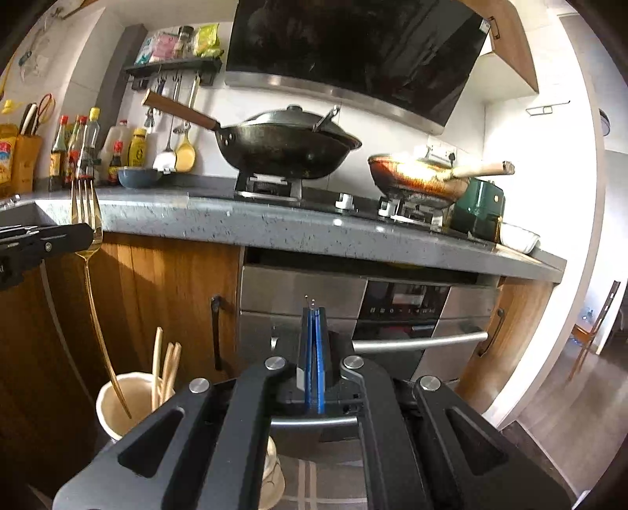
Query: From the camera, how far is the spot at pixel column 333, row 326 in centimetres?
Result: 40.0 cm
Query: The spot at pixel column 297, row 100 and the spot at pixel column 305, row 349: which is further from the camera?
Result: the spot at pixel column 297, row 100
Query: Which lies at the greater depth: the spot at pixel column 238, row 102 or the spot at pixel column 247, row 350?
Result: the spot at pixel column 238, row 102
Query: Seen from the camera, which is farther off, the spot at pixel column 340, row 266 or the spot at pixel column 449, row 136?
Result: the spot at pixel column 449, row 136
Query: Determine the distance from the spot at pixel column 238, row 102 to the spot at pixel column 247, row 350. (Unit: centimetres)
Result: 82.0 cm
